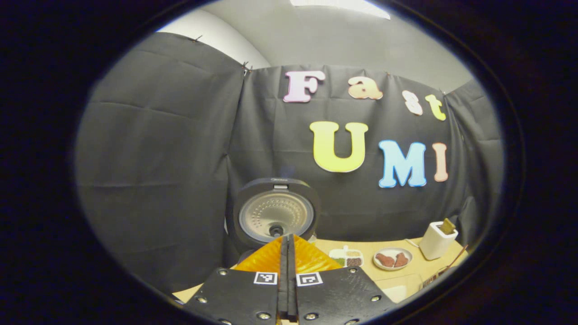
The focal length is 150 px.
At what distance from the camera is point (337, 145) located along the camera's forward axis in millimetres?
804

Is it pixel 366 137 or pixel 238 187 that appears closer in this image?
pixel 366 137

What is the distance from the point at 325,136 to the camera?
2.662 ft

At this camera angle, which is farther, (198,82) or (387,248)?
(198,82)

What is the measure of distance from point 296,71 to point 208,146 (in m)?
0.921

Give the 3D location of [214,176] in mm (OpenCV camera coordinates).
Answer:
(-460, 88, 795)

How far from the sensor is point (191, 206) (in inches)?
24.44

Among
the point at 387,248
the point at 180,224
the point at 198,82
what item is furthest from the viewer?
the point at 198,82

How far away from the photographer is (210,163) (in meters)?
0.772

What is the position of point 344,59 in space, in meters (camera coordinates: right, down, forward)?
(1.028, -2.204, 1.858)

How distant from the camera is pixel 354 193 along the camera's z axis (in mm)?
757

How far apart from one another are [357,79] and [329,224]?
46.38 inches

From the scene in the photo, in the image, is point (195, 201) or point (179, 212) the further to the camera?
point (195, 201)

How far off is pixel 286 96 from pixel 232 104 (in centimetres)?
40.3

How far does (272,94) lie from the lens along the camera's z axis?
937 mm

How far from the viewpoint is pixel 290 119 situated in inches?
34.64

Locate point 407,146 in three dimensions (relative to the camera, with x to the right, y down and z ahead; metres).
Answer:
(0.765, -0.126, 0.688)

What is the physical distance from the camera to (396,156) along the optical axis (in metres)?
0.707

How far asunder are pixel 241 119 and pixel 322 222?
3.072ft

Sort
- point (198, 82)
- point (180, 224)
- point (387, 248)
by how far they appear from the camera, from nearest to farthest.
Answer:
point (387, 248), point (180, 224), point (198, 82)

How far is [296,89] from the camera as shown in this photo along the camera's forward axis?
2.972ft

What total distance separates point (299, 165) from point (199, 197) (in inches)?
24.44

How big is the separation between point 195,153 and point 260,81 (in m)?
0.815
